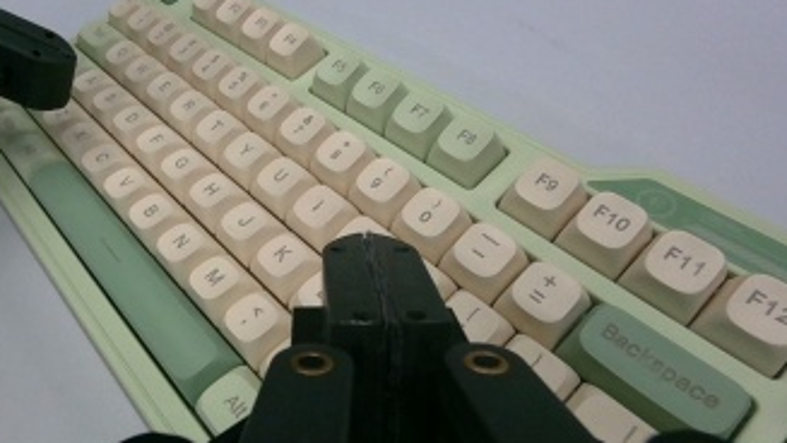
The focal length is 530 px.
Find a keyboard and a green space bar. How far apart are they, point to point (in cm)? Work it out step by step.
Keyboard: at (244, 143), depth ≈ 18.3 cm
Green space bar: at (191, 350), depth ≈ 14.3 cm
Gap across the image ≈ 6.5 cm
Depth gap = 18.3 − 14.3 = 4.0 cm
Distance = √(gap across the image² + depth gap²) = √(6.5² + 4.0²) = 7.6 cm
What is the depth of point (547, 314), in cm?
12.7
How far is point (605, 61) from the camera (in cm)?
22.4
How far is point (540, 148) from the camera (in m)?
0.163
